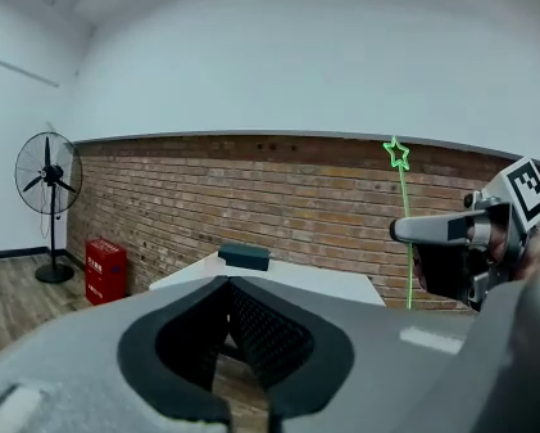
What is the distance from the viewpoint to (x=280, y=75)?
86.9 cm

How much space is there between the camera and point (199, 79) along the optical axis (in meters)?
0.952

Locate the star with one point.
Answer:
[396,154]

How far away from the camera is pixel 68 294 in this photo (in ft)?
3.600

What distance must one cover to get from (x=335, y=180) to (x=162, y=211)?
1.129 metres

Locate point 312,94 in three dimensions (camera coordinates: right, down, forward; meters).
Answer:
(0.233, -0.586, 0.853)

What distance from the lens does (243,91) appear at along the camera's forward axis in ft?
2.996

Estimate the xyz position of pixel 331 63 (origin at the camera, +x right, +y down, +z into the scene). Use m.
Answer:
(0.355, -0.752, 0.816)

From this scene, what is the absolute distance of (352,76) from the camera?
0.807 metres

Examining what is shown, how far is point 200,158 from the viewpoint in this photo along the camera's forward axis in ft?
3.751

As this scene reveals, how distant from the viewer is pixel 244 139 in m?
1.080

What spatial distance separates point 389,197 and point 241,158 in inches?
32.45

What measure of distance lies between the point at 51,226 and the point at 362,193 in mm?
2554

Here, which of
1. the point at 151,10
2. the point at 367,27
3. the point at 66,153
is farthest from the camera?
the point at 66,153

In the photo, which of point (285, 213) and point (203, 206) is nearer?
point (285, 213)

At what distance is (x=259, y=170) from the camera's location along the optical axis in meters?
1.077

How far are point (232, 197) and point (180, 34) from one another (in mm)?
1313
